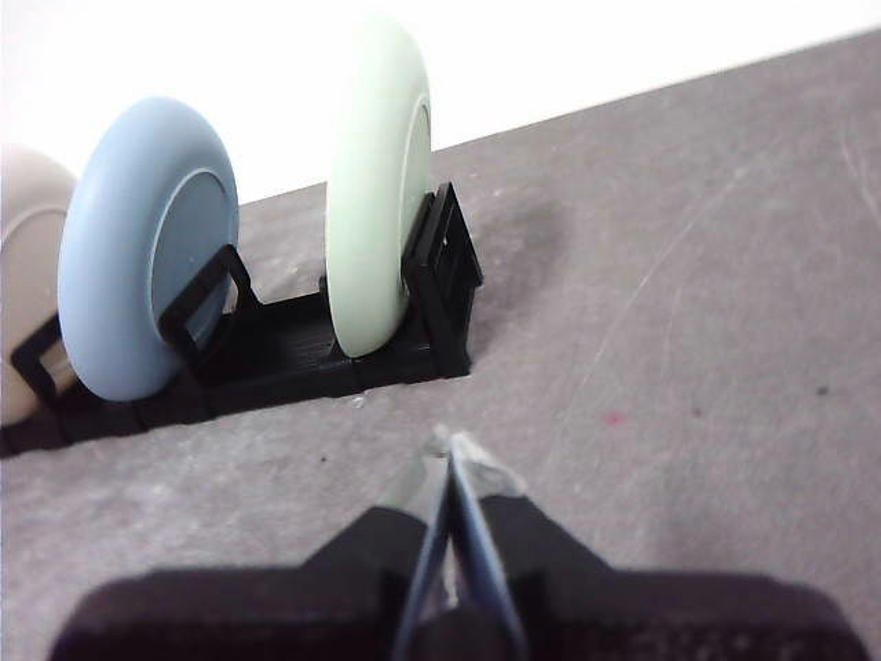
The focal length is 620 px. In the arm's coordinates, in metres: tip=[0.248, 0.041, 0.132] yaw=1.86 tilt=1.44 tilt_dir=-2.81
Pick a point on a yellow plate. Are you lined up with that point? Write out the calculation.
Yellow plate: pixel (25, 276)
Spot straight below the gripper: below the image
Gap right in the image ≈ -0.300 m
Gap up in the image ≈ 0.281 m
Image right, in the arm's axes = (cos(yaw), sin(yaw)) = (cos(1.86), sin(1.86)) = (-0.285, 0.958)
Image up, in the arm's axes = (-sin(yaw), cos(yaw)) = (-0.958, -0.285)
Move = gap right × image right + gap up × image up = -0.300 × (-0.285, 0.958) + 0.281 × (-0.958, -0.285) = (-0.184, -0.367) m
Target = tip + move = (0.248, 0.041) + (-0.184, -0.367) = (0.064, -0.326) m
Distance to move = √((-0.184)² + (-0.367)²) = 0.411 m
Lined up (within 0.02 m)? 0.411 ≥ 0.02, so no
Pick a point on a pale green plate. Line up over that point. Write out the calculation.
Pale green plate: pixel (376, 194)
Spot straight below the gripper: below the image
Gap right in the image ≈ -0.033 m
Gap up in the image ≈ 0.180 m
Image right, in the arm's axes = (cos(yaw), sin(yaw)) = (cos(1.86), sin(1.86)) = (-0.285, 0.958)
Image up, in the arm's axes = (-sin(yaw), cos(yaw)) = (-0.958, -0.285)
Move = gap right × image right + gap up × image up = -0.033 × (-0.285, 0.958) + 0.180 × (-0.958, -0.285) = (-0.163, -0.083) m
Target = tip + move = (0.248, 0.041) + (-0.163, -0.083) = (0.085, -0.042) m
Distance to move = √((-0.163)² + (-0.083)²) = 0.183 m
Lined up before the move (within 0.02 m)? 0.183 ≥ 0.02, so no
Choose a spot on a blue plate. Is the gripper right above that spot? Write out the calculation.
Blue plate: pixel (145, 247)
Spot straight below the gripper: below the image
Gap right in the image ≈ -0.175 m
Gap up in the image ≈ 0.221 m
Image right, in the arm's axes = (cos(yaw), sin(yaw)) = (cos(1.86), sin(1.86)) = (-0.285, 0.958)
Image up, in the arm's axes = (-sin(yaw), cos(yaw)) = (-0.958, -0.285)
Move = gap right × image right + gap up × image up = -0.175 × (-0.285, 0.958) + 0.221 × (-0.958, -0.285) = (-0.162, -0.231) m
Target = tip + move = (0.248, 0.041) + (-0.162, -0.231) = (0.086, -0.190) m
Distance to move = √((-0.162)² + (-0.231)²) = 0.282 m
Lined up (within 0.02 m)? 0.282 ≥ 0.02, so no
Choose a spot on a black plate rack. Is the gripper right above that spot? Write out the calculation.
Black plate rack: pixel (296, 343)
Spot straight below the gripper: below the image
Gap right in the image ≈ -0.150 m
Gap up in the image ≈ 0.292 m
Image right, in the arm's axes = (cos(yaw), sin(yaw)) = (cos(1.86), sin(1.86)) = (-0.285, 0.958)
Image up, in the arm's axes = (-sin(yaw), cos(yaw)) = (-0.958, -0.285)
Move = gap right × image right + gap up × image up = -0.150 × (-0.285, 0.958) + 0.292 × (-0.958, -0.285) = (-0.237, -0.227) m
Target = tip + move = (0.248, 0.041) + (-0.237, -0.227) = (0.011, -0.186) m
Distance to move = √((-0.237)² + (-0.227)²) = 0.328 m
Lined up (within 0.02 m)? 0.328 ≥ 0.02, so no
